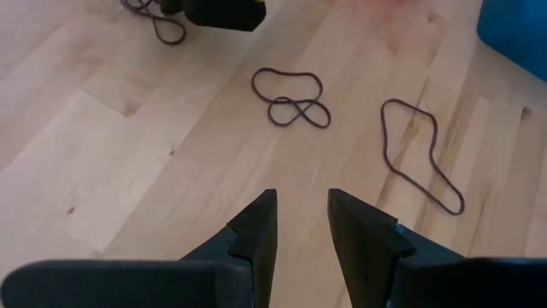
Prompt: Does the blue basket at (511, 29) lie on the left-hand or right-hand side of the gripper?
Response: Right.

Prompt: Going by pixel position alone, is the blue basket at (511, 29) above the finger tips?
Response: Yes.

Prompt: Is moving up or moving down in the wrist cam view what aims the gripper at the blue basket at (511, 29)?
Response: Up.

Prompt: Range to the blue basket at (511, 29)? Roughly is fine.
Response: 34 centimeters.

